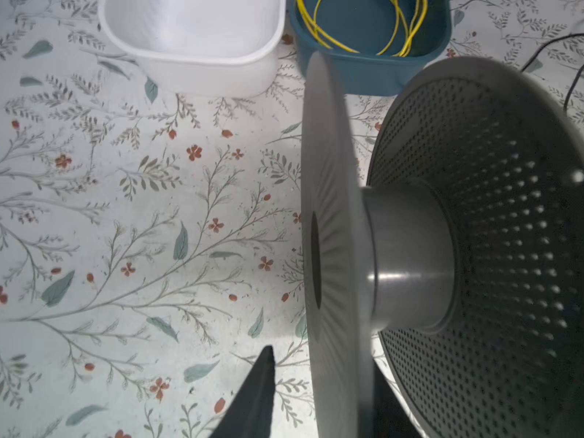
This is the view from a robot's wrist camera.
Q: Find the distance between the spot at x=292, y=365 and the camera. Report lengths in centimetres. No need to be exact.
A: 23 centimetres
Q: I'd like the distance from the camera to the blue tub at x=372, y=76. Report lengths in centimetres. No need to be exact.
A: 25 centimetres
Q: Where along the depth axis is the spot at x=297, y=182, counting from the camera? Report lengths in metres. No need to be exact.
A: 0.27 metres
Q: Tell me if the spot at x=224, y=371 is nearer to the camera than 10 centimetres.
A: no
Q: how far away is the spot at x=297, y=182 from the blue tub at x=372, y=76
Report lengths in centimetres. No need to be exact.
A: 13 centimetres
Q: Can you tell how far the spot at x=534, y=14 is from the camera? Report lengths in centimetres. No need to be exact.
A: 32 centimetres
